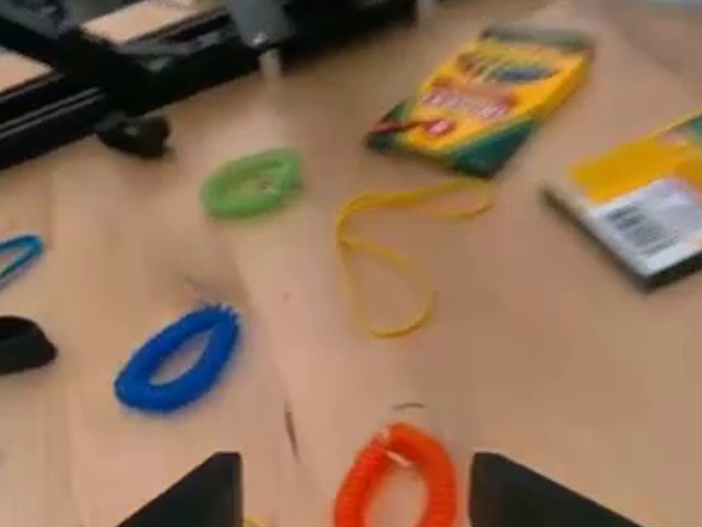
Input: Work out where to send the fingers, relative to themselves, to reach the small black clip at [135, 133]. (Unit: inches)
Output: left 4.3, up 1.5 and forward 13.7
